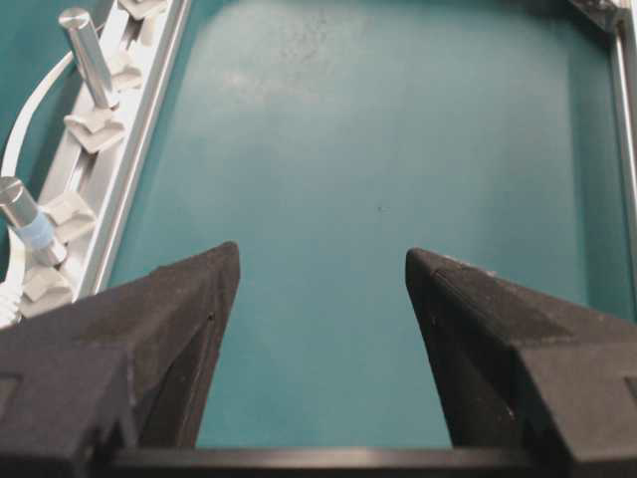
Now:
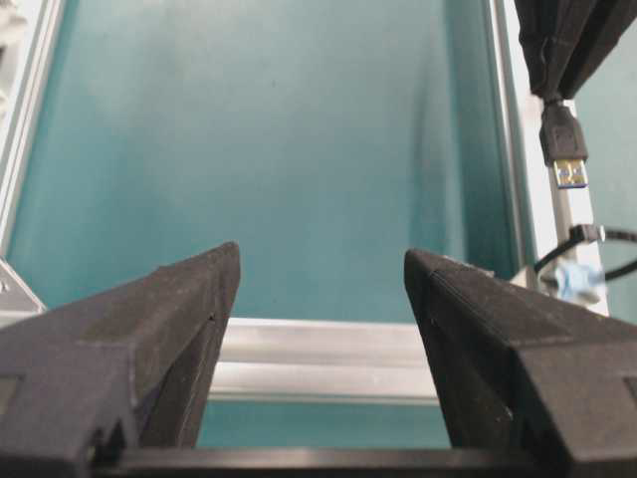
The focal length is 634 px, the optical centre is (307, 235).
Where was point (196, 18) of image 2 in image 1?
[300, 125]
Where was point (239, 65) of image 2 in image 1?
[344, 182]
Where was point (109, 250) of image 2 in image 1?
hidden
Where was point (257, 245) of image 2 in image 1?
[355, 398]
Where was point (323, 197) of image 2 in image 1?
hidden
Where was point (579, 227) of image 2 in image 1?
out of view
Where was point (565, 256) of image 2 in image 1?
out of view
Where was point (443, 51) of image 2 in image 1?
[571, 180]
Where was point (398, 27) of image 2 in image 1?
[521, 149]
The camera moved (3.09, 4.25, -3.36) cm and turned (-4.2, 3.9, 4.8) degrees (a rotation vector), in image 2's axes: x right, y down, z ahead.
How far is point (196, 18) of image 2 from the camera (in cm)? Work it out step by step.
Match in image 1: (300, 125)
Lens distortion: small
Corrected for the turn = (300, 125) rotated by (4.2, -3.9, -4.8) degrees = (245, 79)
Shift in y = 79 - 18 = 61 px
Pixels from centre = 79 - 235 = -156 px
Depth = (focal length * move down - pixels from centre * move ahead) / shift = (634 * 4.25 - (-156) * (-3.36)) / 61 = (2694.5 - 524.16) / 61 = 2170.34 / 61 = 35.6 cm
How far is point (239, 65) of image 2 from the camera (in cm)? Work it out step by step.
Match in image 1: (344, 182)
Lens distortion: small
Corrected for the turn = (344, 182) rotated by (4.2, -3.9, -4.8) degrees = (294, 134)
Shift in y = 134 - 65 = 69 px
Pixels from centre = 134 - 235 = -101 px
Depth = (focal length * move down - pixels from centre * move ahead) / shift = (634 * 4.25 - (-101) * (-3.36)) / 69 = (2694.5 - 339.36) / 69 = 2355.14 / 69 = 34.1 cm
